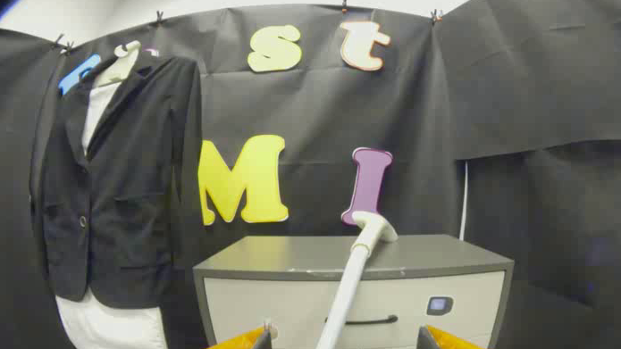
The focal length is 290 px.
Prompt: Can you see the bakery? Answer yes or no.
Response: No

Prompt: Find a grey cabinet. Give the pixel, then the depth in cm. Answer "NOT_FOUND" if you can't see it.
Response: x=356, y=341, 35.4 centimetres

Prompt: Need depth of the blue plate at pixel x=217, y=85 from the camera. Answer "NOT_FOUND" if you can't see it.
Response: NOT_FOUND

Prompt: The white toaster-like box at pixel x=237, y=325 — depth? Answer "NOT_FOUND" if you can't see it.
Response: NOT_FOUND

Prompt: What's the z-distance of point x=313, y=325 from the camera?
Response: 36.9 centimetres

